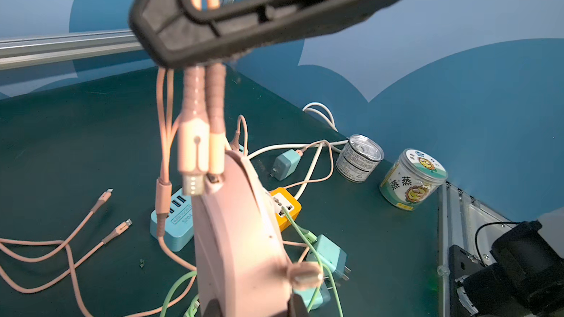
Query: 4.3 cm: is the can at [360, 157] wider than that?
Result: yes
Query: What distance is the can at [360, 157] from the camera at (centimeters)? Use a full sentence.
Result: Relative to the camera, the can at [360, 157] sits at a depth of 45.7 cm.
